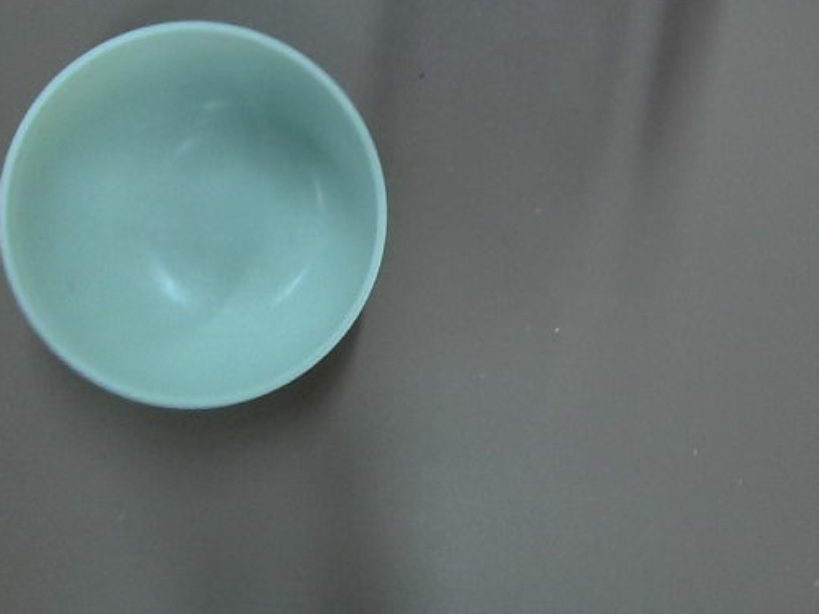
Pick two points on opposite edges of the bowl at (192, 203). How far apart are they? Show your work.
Physical span ≈ 13.6 cm
Edge pixels: (191, 21), (191, 406)
Apparent span = 406 - 21 = 385 px
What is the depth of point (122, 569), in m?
0.318
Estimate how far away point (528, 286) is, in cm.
32.9
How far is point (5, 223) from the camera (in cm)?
26.2
